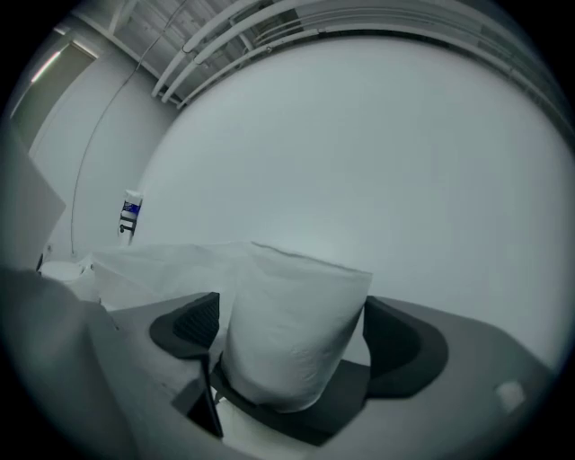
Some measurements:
Order point (369, 224) and point (268, 207) by distance to the camera: which is closest?
Options: point (268, 207) | point (369, 224)
point (369, 224)
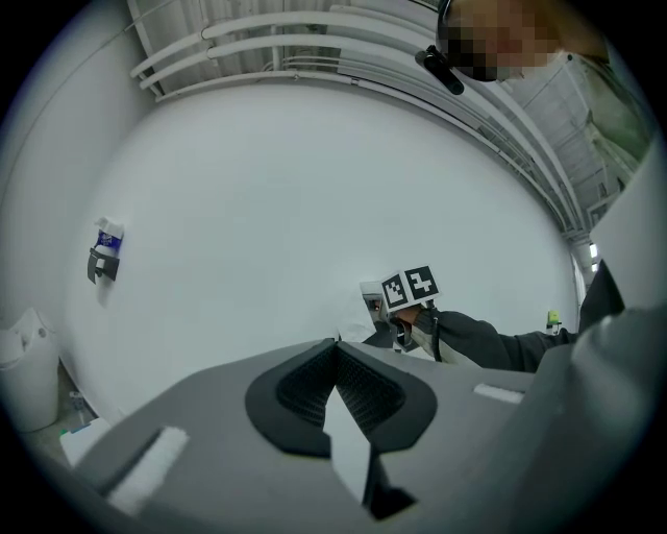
Order point (329, 221) and point (252, 273) by distance to the camera: which is closest?
Options: point (329, 221) | point (252, 273)
point (252, 273)
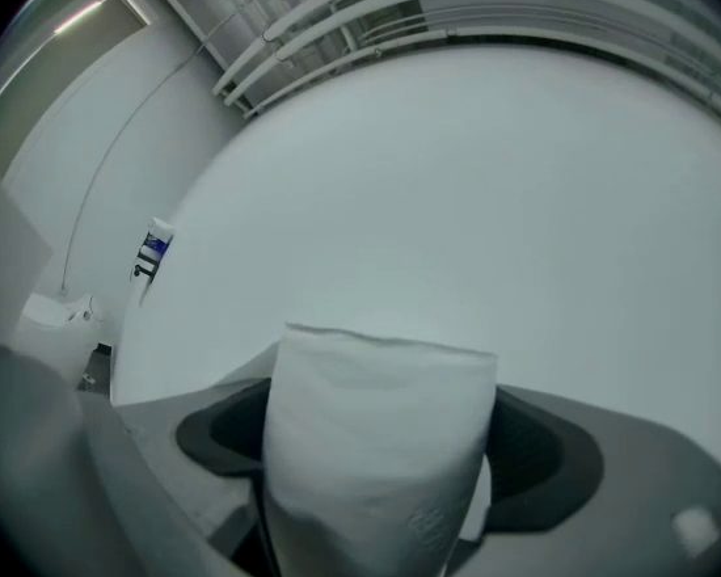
Order point (224, 350) and point (374, 142) by distance to the camera: which is closest?
Options: point (224, 350) | point (374, 142)
point (224, 350)
